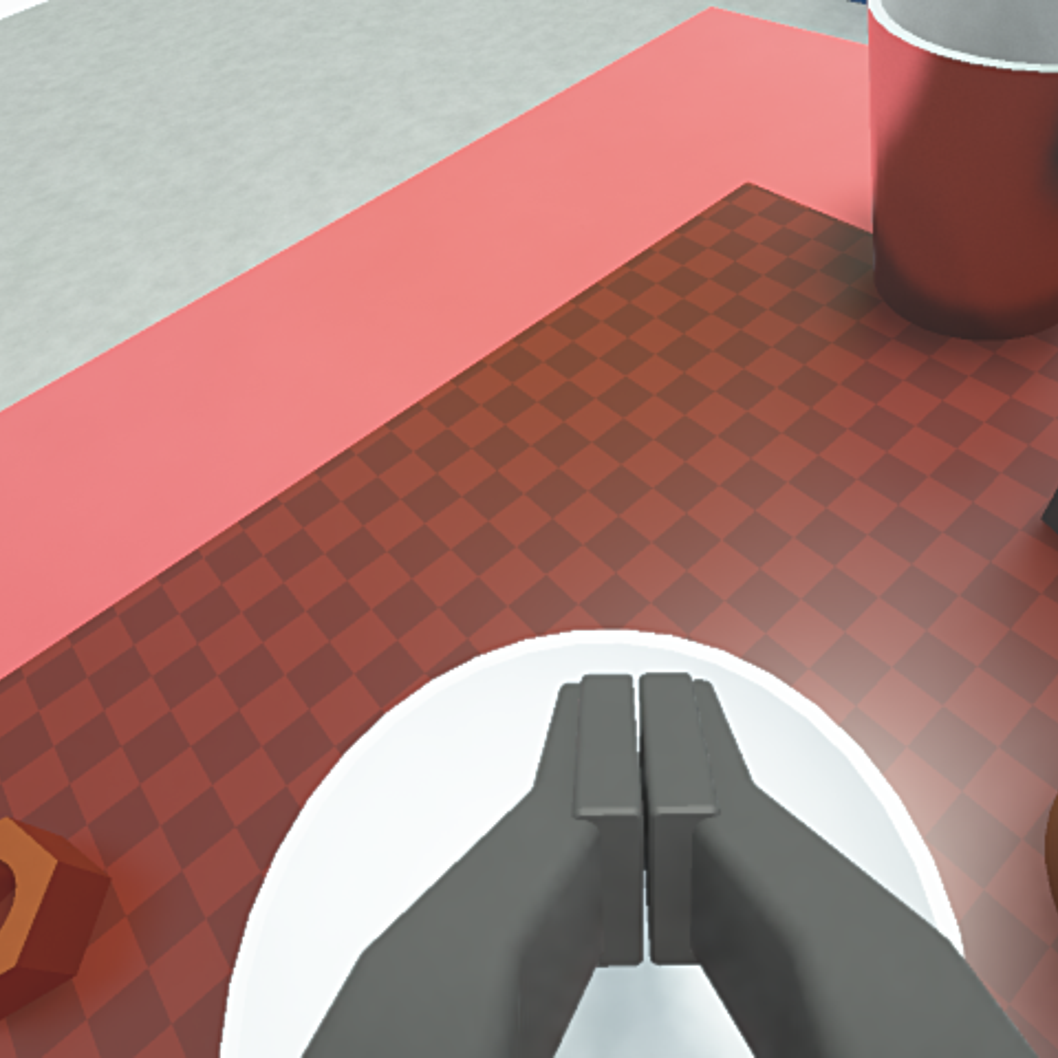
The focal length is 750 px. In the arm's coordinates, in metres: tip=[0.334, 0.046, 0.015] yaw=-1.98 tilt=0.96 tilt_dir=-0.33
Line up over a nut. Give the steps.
Nut: pixel (27, 940)
Going straight down, the gripper lands at: (662, 831)
Error right in the picture ≈ -0.122 m
Error up in the picture ≈ -0.017 m
Picture right, in the arm's axes = (cos(yaw), sin(yaw)) = (cos(-1.98), sin(-1.98)) = (-0.398, -0.917)
Picture up, in the arm's axes = (-sin(yaw), cos(yaw)) = (0.917, -0.398)
Move = error right × picture right + error up × picture up = -0.122 × (-0.398, -0.917) + (-0.017) × (0.917, -0.398) = (0.033, 0.119) m
Goal = tip + move = (0.334, 0.046) + (0.033, 0.119) = (0.367, 0.165) m
Length of the move = √(0.033² + 0.119²) = 0.123 m
Lined up before moving (within 0.02 m)? 0.123 ≥ 0.02, so no
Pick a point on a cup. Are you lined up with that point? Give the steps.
Cup: pixel (1032, 144)
Going straight down, the gripper lands at: (662, 831)
Error right in the picture ≈ 0.096 m
Error up in the picture ≈ 0.130 m
Picture right, in the arm's axes = (cos(yaw), sin(yaw)) = (cos(-1.98), sin(-1.98)) = (-0.398, -0.917)
Picture up, in the arm's axes = (-sin(yaw), cos(yaw)) = (0.917, -0.398)
Move = error right × picture right + error up × picture up = 0.096 × (-0.398, -0.917) + 0.130 × (0.917, -0.398) = (0.081, -0.140) m
Goal = tip + move = (0.334, 0.046) + (0.081, -0.140) = (0.415, -0.094) m
Length of the move = √(0.081² + (-0.140)²) = 0.162 m
Lined up (within 0.02 m)? 0.162 ≥ 0.02, so no
